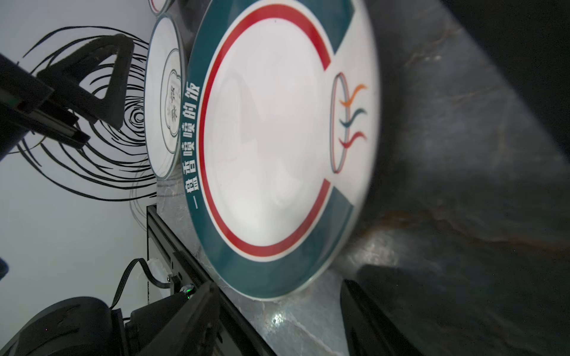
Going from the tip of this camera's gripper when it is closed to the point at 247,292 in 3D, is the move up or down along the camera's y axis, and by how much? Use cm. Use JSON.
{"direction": "down", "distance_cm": 1.9}

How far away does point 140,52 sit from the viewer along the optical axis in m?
0.412

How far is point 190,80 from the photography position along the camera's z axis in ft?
0.638

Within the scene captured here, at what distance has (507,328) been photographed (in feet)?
0.208

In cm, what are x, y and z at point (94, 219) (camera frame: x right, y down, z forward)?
(-37.5, 8.0, 40.3)

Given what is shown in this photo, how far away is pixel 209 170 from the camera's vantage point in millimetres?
198

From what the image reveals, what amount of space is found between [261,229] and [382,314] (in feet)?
0.286

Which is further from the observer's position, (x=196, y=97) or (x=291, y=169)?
(x=196, y=97)

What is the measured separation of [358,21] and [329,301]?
125 millimetres

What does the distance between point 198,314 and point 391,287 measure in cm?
8.1

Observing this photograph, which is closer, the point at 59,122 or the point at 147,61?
the point at 59,122

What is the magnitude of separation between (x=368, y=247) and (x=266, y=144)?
0.084 metres

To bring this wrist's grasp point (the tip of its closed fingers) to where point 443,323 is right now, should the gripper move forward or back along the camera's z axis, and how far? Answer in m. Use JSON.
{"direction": "back", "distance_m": 0.020}

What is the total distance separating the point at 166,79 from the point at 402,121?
346mm

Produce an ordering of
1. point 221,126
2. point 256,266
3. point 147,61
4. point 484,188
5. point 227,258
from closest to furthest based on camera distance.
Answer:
point 484,188 → point 256,266 → point 227,258 → point 221,126 → point 147,61

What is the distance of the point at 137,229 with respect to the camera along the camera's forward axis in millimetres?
457

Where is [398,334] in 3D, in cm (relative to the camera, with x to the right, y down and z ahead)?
(3.8, 4.6, 6.3)

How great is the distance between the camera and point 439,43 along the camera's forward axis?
7.4cm

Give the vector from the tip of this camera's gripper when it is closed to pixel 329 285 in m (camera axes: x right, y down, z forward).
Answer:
(0.027, 0.006, 0.017)

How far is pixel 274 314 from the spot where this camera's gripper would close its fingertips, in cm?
6.8

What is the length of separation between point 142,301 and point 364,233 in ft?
2.000

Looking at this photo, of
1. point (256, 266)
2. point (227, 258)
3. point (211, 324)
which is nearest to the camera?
point (211, 324)

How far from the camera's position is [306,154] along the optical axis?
0.363ft

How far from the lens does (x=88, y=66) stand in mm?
184

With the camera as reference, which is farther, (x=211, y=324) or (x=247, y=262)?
(x=247, y=262)

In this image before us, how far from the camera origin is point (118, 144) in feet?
1.348

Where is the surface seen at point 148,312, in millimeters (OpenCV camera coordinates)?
(-131, 126, 200)
